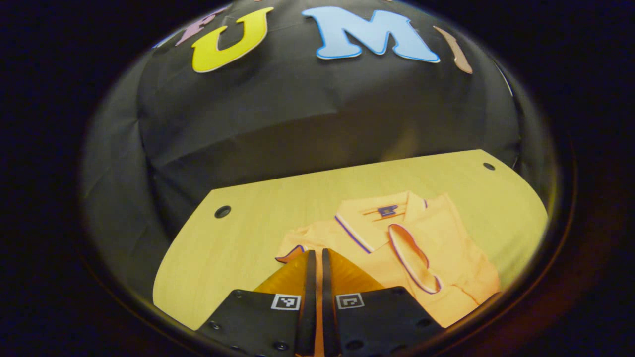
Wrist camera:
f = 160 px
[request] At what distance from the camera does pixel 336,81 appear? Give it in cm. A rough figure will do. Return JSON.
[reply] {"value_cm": 34}
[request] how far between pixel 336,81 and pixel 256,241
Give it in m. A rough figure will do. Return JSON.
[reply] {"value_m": 0.47}
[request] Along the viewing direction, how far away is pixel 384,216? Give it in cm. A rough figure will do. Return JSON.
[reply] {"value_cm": 25}
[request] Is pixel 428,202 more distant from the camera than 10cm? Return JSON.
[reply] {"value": true}
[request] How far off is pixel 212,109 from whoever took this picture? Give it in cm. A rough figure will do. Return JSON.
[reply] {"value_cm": 37}
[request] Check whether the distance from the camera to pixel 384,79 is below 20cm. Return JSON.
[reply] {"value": false}
